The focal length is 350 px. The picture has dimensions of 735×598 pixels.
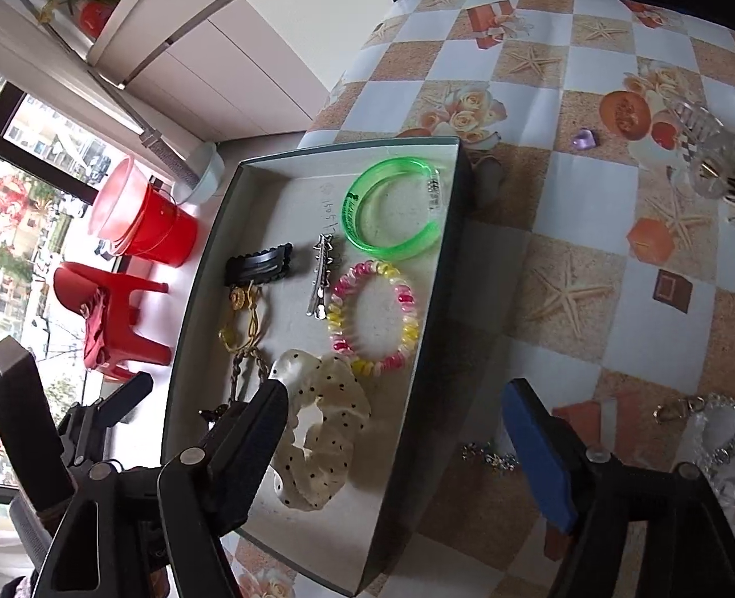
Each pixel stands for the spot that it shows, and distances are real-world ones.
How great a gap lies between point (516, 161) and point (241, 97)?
108.9cm

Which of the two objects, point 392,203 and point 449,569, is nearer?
point 449,569

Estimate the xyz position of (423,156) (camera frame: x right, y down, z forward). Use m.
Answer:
(0.037, -0.096, 0.221)

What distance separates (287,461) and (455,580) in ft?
0.410

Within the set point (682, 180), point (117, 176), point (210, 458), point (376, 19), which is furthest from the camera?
point (117, 176)

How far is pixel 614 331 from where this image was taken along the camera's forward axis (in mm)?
154

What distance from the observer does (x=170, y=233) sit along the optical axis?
127.0cm

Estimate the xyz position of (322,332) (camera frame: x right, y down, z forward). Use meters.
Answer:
(-0.031, 0.022, 0.236)

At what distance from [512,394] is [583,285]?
0.353 feet

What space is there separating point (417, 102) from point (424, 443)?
0.856 feet

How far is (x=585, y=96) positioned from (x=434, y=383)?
0.234 m

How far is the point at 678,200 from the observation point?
14.5cm

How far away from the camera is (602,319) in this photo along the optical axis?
0.521 ft

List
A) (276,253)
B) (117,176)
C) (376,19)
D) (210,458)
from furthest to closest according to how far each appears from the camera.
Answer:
(117,176) > (376,19) > (276,253) > (210,458)

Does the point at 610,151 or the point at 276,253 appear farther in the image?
the point at 276,253

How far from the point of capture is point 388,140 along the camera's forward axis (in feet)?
0.723

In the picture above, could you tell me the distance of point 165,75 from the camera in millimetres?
899

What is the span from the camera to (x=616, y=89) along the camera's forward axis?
0.179 meters

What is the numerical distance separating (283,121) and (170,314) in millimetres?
915

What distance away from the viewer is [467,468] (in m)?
0.174

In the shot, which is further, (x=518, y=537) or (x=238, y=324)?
(x=238, y=324)

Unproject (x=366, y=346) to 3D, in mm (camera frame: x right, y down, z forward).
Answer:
(-1, 30, 219)

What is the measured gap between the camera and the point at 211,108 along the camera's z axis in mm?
1095
